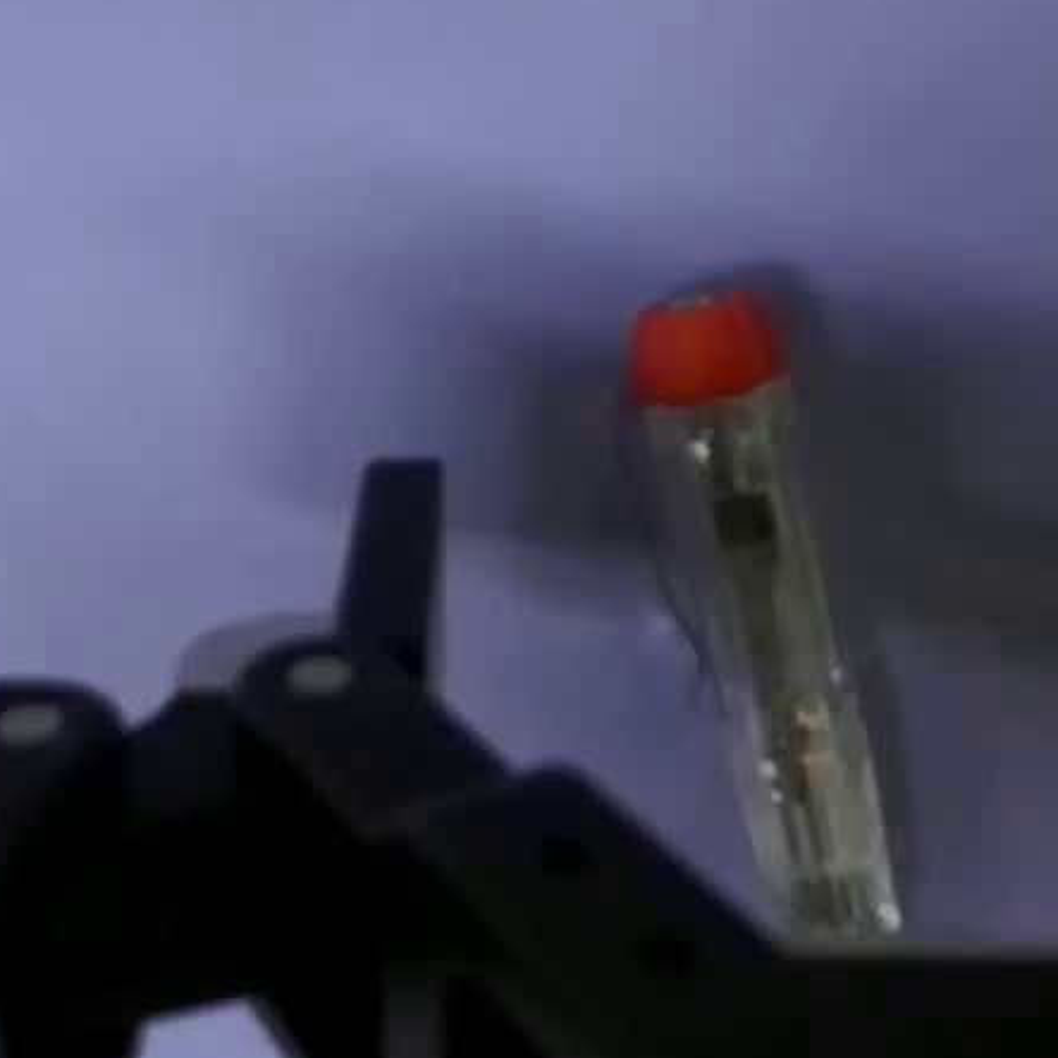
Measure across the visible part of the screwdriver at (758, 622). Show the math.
Real size: about 1.5 cm
Endpoints: (691, 639), (828, 606)
Size in the image = sqrt((828 - 691)^2 + (639 - 606)^2) = 141 px
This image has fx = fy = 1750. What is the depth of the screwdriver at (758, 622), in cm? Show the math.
Depth = focal length * real size / size in the image = 1750 * 1.5 / 141 = 18.6 cm
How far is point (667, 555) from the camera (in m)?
0.184
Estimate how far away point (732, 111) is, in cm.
18.0
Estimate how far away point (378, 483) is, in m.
0.150
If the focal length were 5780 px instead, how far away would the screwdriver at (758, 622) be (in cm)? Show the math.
Depth = focal length * real size / size in the image = 5780 * 1.5 / 141 = 61.5 cm
